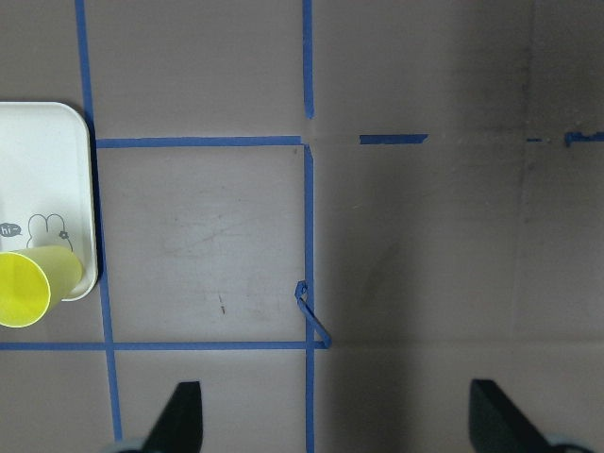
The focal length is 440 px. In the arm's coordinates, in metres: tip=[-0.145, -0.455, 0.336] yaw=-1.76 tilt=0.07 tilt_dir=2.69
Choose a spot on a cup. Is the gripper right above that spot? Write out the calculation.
Cup: pixel (53, 276)
Where the gripper would land: (320, 228)
Error right in the image: about -0.267 m
Error up in the image: about -0.034 m
Image right, in the arm's axes = (cos(yaw), sin(yaw)) = (cos(-1.76), sin(-1.76)) = (-0.188, -0.982)
Image up, in the arm's axes = (-sin(yaw), cos(yaw)) = (0.982, -0.188)
Move = error right * image right + error up * image up = -0.267 * (-0.188, -0.982) + (-0.034) * (0.982, -0.188) = (0.017, 0.269) m
Goal = tip + move = (-0.145, -0.455) + (0.017, 0.269) = (-0.128, -0.186) m
Distance to move = sqrt(0.017^2 + 0.269^2) = 0.270 m
Lined up (within 0.02 m)? 0.270 >= 0.02, so no
